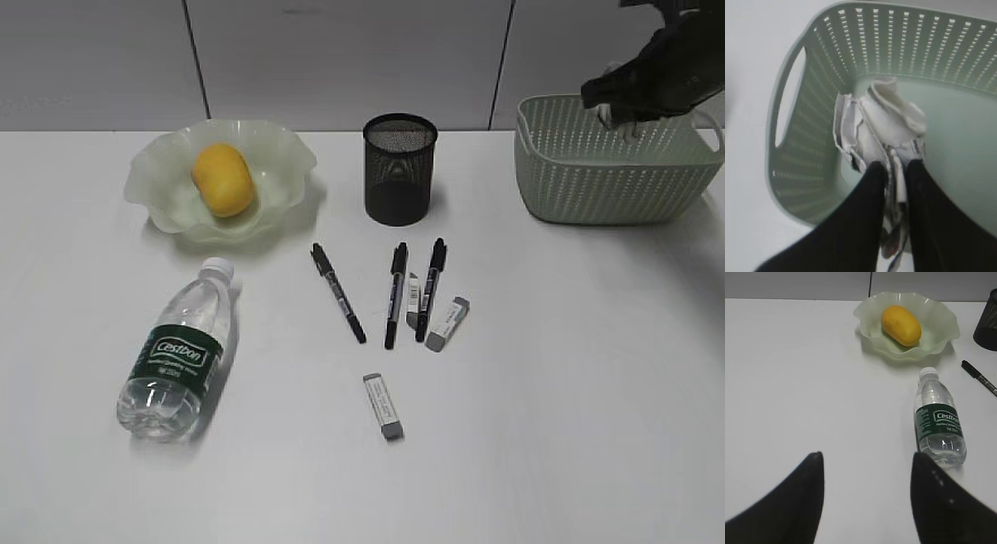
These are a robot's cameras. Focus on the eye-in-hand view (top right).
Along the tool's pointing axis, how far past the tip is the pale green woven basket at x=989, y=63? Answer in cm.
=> 12.0 cm.
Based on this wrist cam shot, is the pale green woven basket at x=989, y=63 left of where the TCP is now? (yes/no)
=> No.
